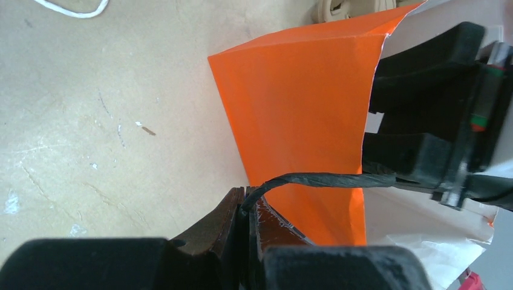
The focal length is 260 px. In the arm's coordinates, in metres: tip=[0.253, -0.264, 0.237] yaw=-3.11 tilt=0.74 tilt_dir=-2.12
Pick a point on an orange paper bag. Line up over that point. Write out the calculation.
Orange paper bag: pixel (294, 77)
Going straight down, the gripper lands at: (177, 131)
Error right in the image: about 0.044 m
Error up in the image: about 0.065 m
Image right, in the arm's axes = (cos(yaw), sin(yaw)) = (cos(-3.11), sin(-3.11)) = (-1.000, -0.032)
Image up, in the arm's axes = (-sin(yaw), cos(yaw)) = (0.032, -1.000)
Move = error right * image right + error up * image up = 0.044 * (-1.000, -0.032) + 0.065 * (0.032, -1.000) = (-0.042, -0.066) m
New position = tip + move = (0.253, -0.264) + (-0.042, -0.066) = (0.211, -0.330) m
Length of the move = sqrt((-0.042)^2 + (-0.066)^2) = 0.078 m
Lined up already (within 0.02 m)? 0.078 >= 0.02, so no
